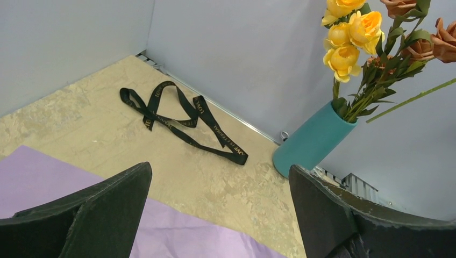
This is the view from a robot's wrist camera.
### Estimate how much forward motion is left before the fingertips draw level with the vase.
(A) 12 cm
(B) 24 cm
(B)

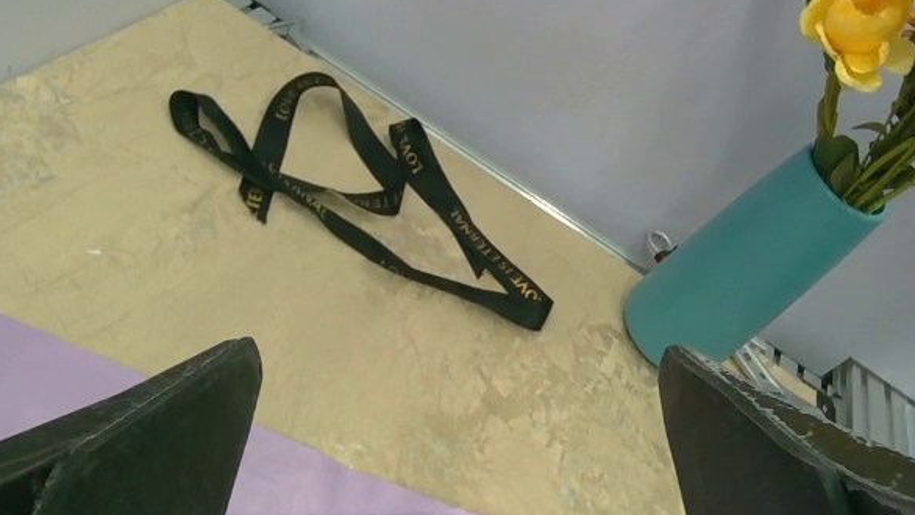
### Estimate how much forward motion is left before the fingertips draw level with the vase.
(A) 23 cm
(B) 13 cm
(A)

